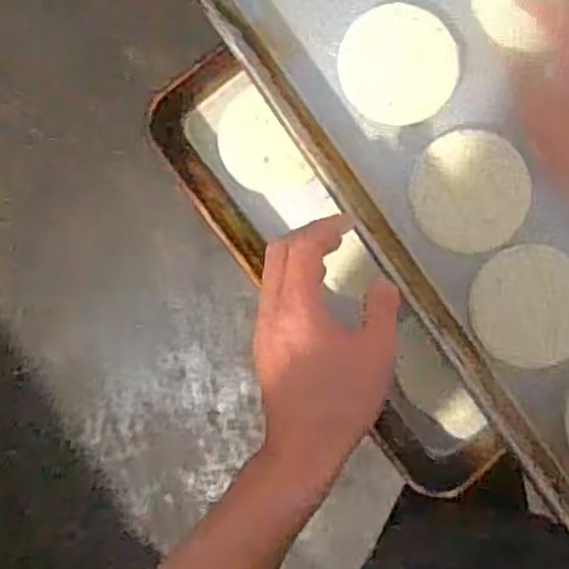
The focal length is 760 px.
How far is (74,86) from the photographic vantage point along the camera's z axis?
1.909 meters

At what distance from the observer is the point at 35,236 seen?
204.8 cm

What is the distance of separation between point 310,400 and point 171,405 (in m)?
1.195

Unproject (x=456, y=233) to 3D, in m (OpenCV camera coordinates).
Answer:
(0.135, -0.039, 0.599)

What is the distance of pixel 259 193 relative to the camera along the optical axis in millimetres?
669

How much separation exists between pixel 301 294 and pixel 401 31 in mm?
229

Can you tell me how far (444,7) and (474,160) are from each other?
0.128m

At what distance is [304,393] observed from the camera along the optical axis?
48.6 cm

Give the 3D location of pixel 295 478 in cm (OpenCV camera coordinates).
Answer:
(1.0, 10.7, 48.3)

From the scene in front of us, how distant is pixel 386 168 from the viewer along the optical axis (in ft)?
1.985

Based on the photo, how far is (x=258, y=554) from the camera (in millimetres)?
472

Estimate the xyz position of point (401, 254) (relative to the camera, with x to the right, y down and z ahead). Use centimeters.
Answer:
(9.1, -2.4, 60.4)

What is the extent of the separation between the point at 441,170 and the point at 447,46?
0.328 ft

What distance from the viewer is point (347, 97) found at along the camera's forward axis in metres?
0.594

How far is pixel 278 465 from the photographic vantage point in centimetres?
48.3

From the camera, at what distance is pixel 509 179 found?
0.579 metres

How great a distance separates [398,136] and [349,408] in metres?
0.221
